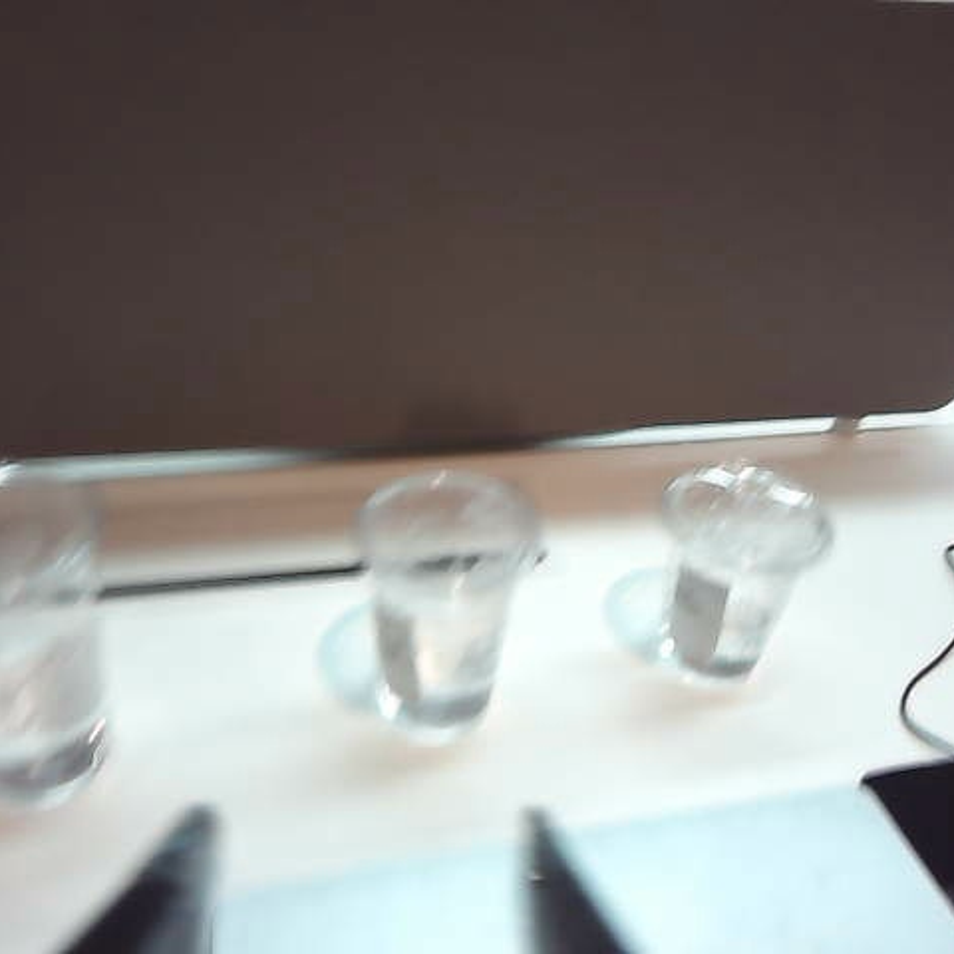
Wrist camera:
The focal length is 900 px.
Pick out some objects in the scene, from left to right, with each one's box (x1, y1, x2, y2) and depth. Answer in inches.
- clear plastic cup: [358, 471, 539, 741], 18.4 in
- clear plastic cup: [654, 461, 831, 680], 19.7 in

